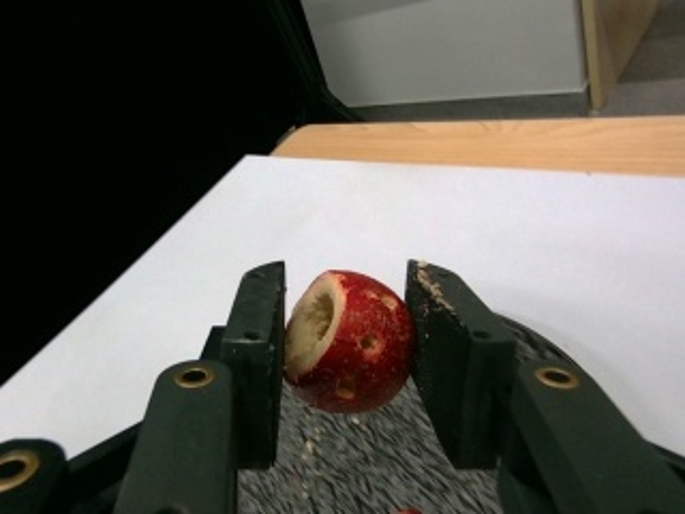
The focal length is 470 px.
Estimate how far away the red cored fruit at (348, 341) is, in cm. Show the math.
Physical size: about 2.7 cm
Edge pixels: (348, 273), (348, 412)
Apparent size = 412 - 273 = 139 px
Distance = focal length * physical size / apparent size = 470 * 2.7 / 139 = 9.1 cm
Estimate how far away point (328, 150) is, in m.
0.523
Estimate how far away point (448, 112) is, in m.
1.322
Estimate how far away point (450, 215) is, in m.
0.349
